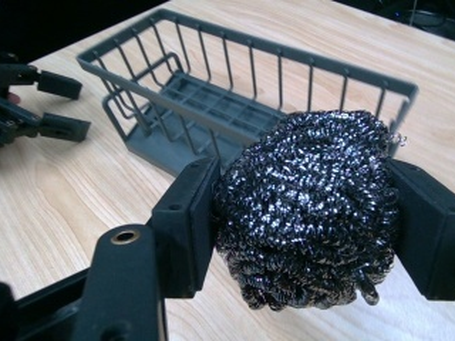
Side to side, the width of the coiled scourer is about 0.049 meters.
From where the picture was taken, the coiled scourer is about 0.074 meters away.
